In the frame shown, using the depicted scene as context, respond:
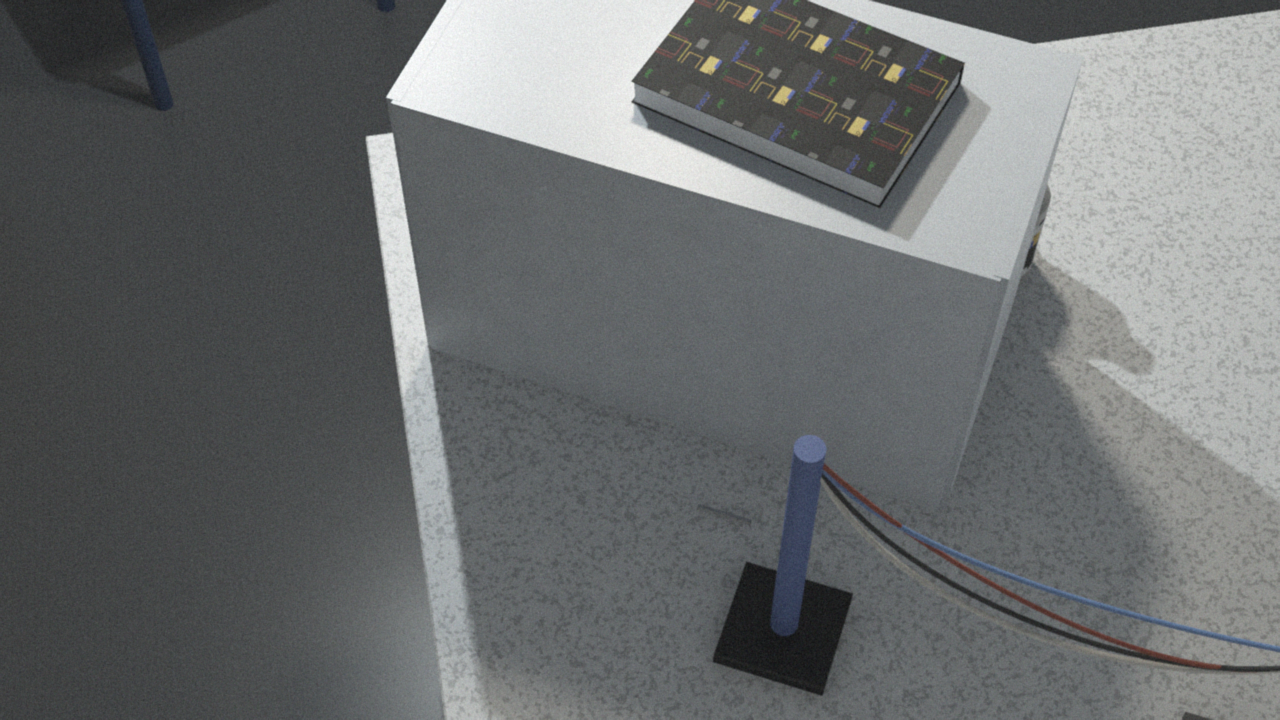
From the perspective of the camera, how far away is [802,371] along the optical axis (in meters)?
1.460

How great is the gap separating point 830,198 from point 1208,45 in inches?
28.85

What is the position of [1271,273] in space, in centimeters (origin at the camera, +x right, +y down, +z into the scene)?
(59.4, -8.1, 169.9)

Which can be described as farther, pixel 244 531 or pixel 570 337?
pixel 244 531

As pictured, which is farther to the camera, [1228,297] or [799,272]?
[1228,297]

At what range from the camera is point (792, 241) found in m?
1.333

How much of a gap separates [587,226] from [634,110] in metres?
0.100

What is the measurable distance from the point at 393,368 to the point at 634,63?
112.0 centimetres

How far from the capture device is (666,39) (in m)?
1.385

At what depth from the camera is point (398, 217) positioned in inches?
68.35

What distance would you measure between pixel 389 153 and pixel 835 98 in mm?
584

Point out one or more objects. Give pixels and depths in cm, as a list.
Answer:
- book (801, 89): 135.6 cm

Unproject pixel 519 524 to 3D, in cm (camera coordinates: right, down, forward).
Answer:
(-10.3, 14.1, 154.4)

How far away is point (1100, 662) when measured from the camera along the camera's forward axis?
147.1cm

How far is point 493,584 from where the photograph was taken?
1511 mm

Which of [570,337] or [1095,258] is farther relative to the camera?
[1095,258]

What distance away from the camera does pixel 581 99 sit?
4.532 feet

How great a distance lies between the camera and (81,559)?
2.279m
